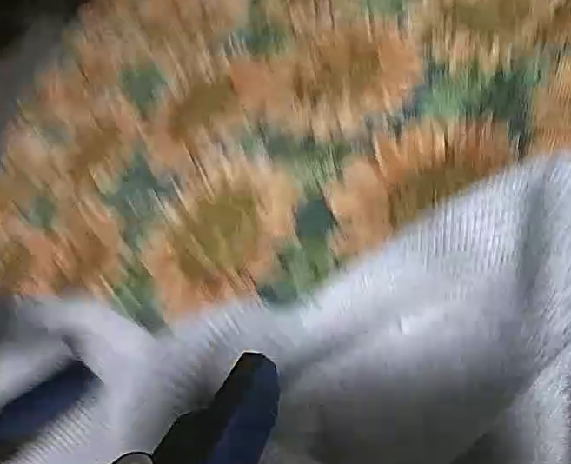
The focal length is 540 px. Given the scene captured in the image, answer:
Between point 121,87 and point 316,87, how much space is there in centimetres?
17.0

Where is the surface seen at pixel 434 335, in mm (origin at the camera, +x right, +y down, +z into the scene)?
(35, 25, 123)

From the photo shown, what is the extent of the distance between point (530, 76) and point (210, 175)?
15.0 cm

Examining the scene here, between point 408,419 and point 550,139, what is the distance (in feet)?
0.349

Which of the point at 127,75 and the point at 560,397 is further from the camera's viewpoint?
the point at 127,75

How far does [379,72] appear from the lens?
0.760 ft

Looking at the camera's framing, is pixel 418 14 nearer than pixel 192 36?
Yes

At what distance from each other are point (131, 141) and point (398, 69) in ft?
0.543

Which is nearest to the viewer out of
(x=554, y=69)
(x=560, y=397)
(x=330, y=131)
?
(x=560, y=397)

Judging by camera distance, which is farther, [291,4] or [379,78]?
[291,4]

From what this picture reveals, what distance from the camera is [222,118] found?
0.271 meters

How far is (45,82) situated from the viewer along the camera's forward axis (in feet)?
1.428

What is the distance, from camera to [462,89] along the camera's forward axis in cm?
20.4

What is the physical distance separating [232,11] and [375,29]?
0.387ft

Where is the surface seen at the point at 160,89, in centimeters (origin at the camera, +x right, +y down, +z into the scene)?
(-8.1, -8.6, 32.0)

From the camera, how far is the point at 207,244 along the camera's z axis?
23.4 centimetres

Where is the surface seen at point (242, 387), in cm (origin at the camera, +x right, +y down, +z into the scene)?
(-0.9, 2.9, 9.7)

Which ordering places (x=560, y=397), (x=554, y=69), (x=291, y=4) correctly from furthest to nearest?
(x=291, y=4), (x=554, y=69), (x=560, y=397)

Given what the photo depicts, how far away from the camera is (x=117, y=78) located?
361mm

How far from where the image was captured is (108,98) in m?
0.353

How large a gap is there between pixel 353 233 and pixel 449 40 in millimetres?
101

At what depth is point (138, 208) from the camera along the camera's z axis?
0.274 m

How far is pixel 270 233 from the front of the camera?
8.56 inches
